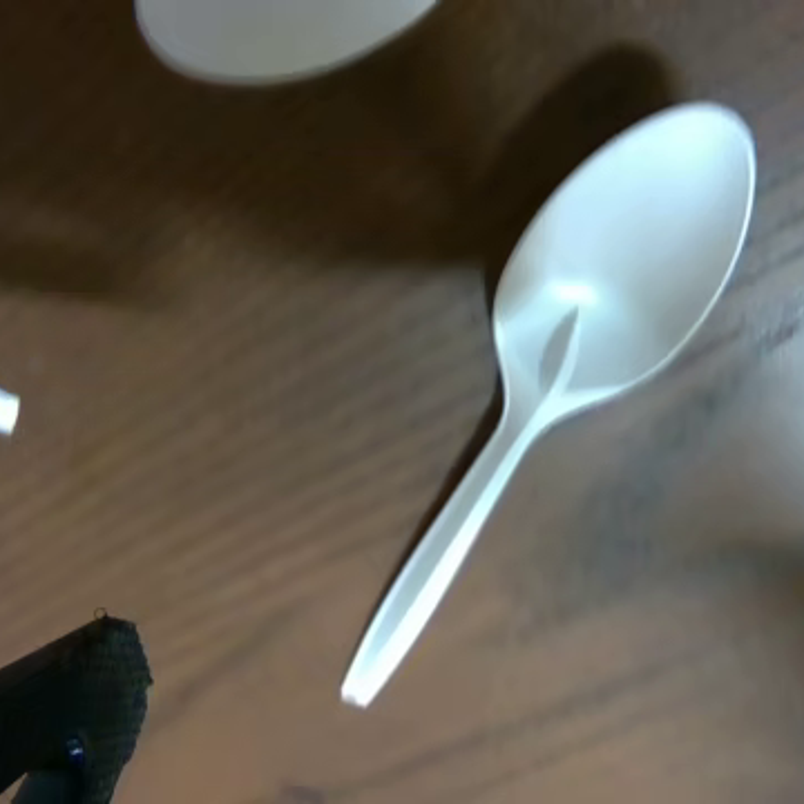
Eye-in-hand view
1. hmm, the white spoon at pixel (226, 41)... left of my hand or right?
It's left for the white spoon at pixel (226, 41).
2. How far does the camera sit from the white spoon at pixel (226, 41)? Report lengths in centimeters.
It's about 12.2 cm away.
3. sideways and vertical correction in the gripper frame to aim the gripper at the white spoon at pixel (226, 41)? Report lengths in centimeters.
Shift 4.1 cm left and 7.4 cm up.
